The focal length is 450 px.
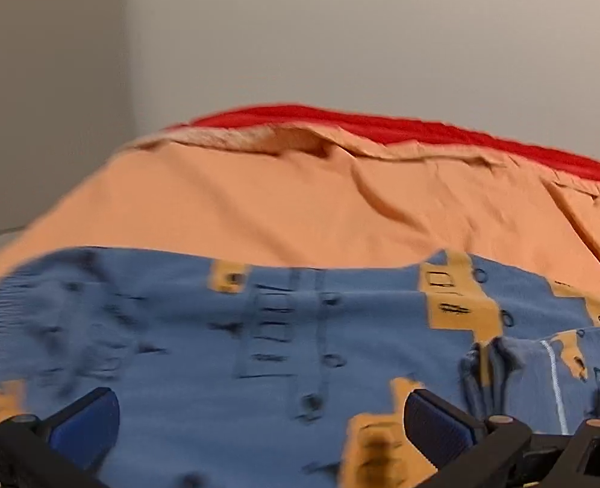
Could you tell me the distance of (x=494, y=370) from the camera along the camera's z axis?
0.20 m

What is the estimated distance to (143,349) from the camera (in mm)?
203

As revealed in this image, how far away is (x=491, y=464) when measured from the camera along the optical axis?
72mm

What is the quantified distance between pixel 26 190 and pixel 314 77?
106.7 cm

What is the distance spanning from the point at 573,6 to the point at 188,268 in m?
1.56

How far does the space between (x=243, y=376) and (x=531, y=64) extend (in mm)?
1477

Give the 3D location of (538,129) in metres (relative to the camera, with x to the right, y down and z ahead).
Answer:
(0.823, -0.406, 1.358)

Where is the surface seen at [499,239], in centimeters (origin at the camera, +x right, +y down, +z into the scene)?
(15.8, -0.6, 33.2)

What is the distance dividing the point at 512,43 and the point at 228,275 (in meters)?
1.41

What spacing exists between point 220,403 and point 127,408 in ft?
0.13

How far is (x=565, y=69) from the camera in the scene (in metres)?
1.24

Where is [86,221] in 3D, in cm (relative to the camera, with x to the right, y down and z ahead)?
(-16.7, -2.0, 32.4)

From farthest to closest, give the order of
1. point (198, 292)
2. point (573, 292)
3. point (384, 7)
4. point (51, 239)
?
1. point (384, 7)
2. point (51, 239)
3. point (573, 292)
4. point (198, 292)

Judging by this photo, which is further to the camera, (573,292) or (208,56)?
(208,56)

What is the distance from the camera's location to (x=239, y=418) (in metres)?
0.18

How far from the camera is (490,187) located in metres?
0.42

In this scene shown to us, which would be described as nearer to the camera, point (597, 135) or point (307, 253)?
point (307, 253)

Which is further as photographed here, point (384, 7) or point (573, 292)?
point (384, 7)

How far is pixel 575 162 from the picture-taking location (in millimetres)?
565

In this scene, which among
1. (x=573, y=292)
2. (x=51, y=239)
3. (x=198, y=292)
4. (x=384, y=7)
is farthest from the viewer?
(x=384, y=7)

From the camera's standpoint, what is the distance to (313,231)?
32.3 centimetres

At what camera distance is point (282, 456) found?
0.537 feet

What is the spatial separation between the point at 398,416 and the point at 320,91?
4.412 ft
